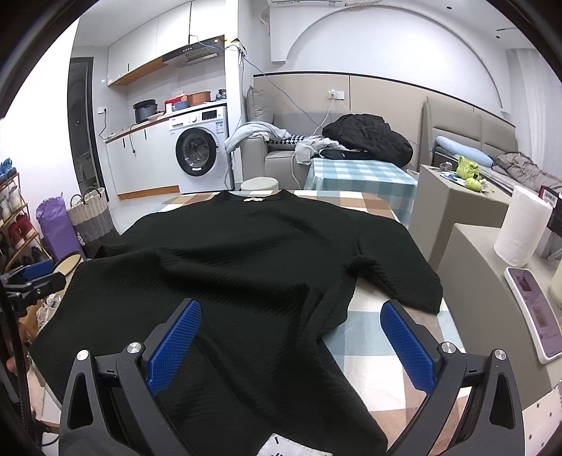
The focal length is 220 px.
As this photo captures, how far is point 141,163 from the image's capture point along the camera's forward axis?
204.9cm

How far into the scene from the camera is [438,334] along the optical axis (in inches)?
8.20

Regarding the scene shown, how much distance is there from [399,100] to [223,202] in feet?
9.172

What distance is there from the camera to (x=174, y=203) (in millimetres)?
637

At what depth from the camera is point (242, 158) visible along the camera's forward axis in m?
1.701

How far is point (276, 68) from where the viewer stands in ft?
6.438

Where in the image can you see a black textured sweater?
(246, 267)

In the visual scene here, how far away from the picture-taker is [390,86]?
197.5cm

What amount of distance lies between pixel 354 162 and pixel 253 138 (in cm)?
82.7

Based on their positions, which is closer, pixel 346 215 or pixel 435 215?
pixel 346 215

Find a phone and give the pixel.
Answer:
(534,309)

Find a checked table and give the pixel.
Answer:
(379,337)

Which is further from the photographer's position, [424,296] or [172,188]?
[172,188]

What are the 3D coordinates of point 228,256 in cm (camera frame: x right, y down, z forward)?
(-9.7, 2.2, 33.3)

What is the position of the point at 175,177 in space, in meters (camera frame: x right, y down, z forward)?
(-1.308, -0.741, 2.135)

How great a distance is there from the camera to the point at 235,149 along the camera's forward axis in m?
1.666

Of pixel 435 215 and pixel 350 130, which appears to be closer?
pixel 435 215

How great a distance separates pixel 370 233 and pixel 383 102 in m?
2.676

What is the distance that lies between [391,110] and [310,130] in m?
1.119

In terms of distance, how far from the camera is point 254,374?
0.173 meters
